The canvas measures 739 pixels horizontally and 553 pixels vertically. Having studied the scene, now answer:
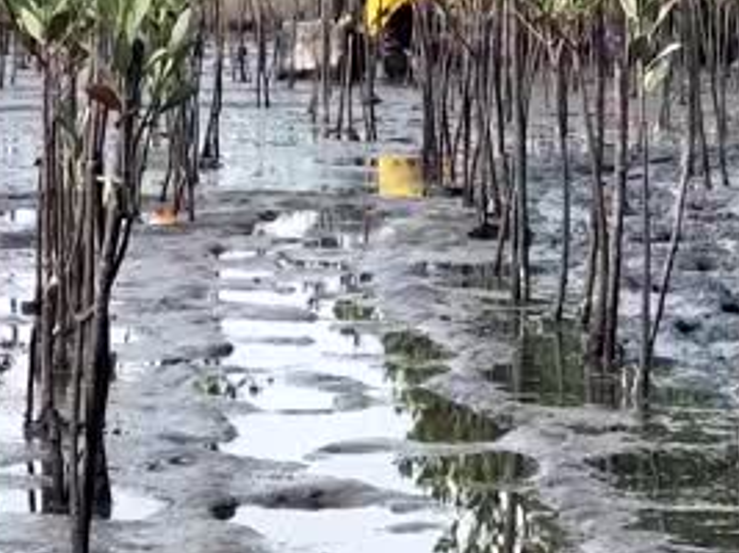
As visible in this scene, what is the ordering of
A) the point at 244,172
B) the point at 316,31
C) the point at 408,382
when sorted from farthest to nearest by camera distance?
the point at 316,31, the point at 244,172, the point at 408,382

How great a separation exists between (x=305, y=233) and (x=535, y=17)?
3141mm

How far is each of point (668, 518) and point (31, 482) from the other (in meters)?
1.98

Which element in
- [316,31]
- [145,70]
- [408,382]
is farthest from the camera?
[316,31]

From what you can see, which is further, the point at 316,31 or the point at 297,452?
the point at 316,31

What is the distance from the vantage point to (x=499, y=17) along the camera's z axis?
607 inches

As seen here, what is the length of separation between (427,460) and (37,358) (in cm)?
144

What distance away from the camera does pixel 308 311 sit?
13.2 metres

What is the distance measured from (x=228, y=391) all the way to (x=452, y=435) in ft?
3.68

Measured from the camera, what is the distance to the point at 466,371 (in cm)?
1106

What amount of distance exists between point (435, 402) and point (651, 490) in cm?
185

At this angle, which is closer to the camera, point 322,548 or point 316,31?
point 322,548

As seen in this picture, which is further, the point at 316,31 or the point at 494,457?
the point at 316,31

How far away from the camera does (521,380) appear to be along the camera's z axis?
10.9 metres

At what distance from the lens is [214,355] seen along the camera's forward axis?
1140 centimetres

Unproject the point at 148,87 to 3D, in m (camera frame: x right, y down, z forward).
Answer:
(-0.60, -0.52, 7.36)

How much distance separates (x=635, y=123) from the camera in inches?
933

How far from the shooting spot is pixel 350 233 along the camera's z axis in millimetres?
16888

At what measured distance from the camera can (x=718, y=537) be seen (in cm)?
801

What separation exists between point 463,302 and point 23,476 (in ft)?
15.8

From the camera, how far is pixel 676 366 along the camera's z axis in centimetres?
1136

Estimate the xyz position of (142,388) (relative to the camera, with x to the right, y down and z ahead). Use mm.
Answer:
(-867, 428, 10355)

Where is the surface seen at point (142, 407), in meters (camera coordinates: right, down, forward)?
(-0.83, 0.48, 9.93)
